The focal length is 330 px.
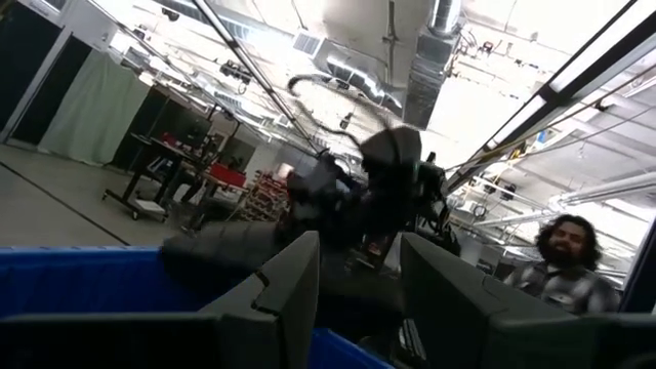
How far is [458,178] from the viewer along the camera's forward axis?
3.732 meters

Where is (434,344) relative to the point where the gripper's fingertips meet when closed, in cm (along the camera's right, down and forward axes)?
(1.5, 2.0, -2.9)

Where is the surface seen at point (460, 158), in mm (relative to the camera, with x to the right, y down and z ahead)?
(1425, -277, 3649)

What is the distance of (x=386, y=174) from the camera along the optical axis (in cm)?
35.6

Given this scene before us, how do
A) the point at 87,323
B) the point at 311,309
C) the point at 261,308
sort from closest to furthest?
the point at 87,323 → the point at 261,308 → the point at 311,309

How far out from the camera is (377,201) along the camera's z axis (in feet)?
1.200

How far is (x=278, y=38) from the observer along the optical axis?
3.174m

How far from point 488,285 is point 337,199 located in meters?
0.301

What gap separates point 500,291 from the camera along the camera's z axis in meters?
0.066

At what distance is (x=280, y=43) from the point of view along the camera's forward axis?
317.3cm

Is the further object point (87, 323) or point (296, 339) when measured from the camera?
point (296, 339)

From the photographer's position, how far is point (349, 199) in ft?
1.218

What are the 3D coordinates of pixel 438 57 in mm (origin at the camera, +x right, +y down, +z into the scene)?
(716, -841, 2217)

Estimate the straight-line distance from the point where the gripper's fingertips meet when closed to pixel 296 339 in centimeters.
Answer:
4.5

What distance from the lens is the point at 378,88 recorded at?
319.8 centimetres

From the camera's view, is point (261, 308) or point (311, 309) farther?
point (311, 309)

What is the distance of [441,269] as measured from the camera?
3.06 inches

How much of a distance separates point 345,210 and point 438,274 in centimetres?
29.0

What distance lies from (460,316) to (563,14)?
2.306 meters

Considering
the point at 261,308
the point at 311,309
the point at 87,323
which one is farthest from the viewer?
the point at 311,309

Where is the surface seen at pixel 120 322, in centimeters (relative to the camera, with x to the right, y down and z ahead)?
(-2.2, 1.5, 3.5)

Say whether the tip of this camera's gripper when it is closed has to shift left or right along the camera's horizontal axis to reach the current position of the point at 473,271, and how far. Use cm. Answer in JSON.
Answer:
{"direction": "right", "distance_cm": 2.2}

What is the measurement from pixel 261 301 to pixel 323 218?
12.02 inches
